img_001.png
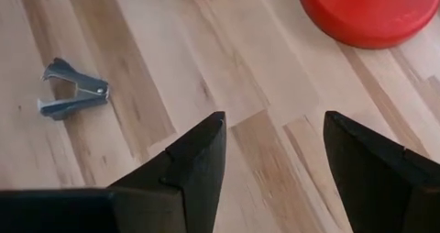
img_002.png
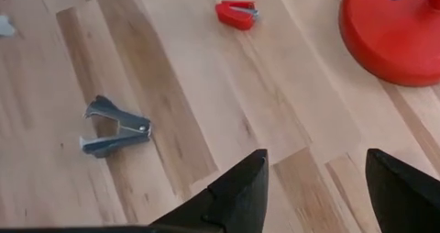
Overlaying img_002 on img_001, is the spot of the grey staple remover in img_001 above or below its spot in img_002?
above
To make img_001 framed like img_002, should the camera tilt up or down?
up
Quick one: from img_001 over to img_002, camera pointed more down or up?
up
